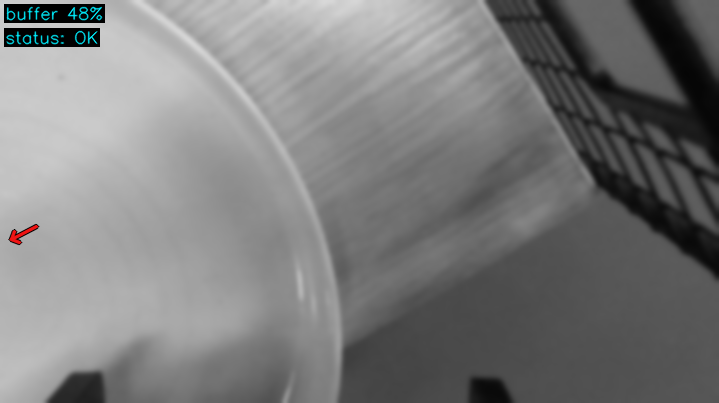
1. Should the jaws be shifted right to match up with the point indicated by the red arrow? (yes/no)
no
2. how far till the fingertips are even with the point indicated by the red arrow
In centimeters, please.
1.4 centimetres
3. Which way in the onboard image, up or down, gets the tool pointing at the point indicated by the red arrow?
up
